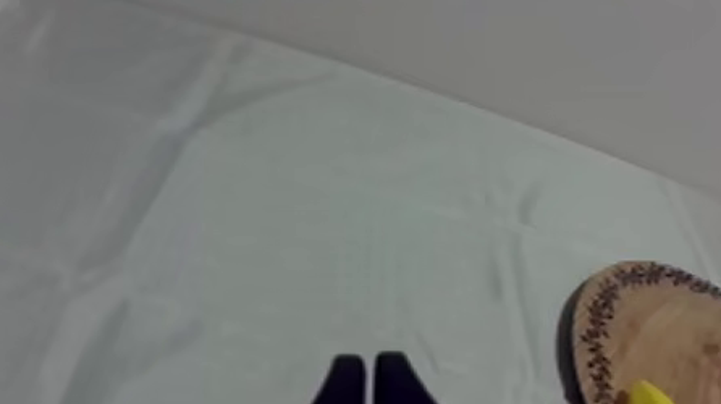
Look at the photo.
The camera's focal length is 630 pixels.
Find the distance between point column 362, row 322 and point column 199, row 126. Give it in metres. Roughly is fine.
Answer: 0.22 m
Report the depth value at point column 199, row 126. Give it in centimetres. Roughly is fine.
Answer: 49 cm
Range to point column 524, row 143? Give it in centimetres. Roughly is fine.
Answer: 62 cm
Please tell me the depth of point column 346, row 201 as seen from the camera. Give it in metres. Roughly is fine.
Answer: 0.46 m
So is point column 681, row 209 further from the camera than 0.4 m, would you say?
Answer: yes
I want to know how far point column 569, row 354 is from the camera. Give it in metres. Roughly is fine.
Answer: 0.39 m
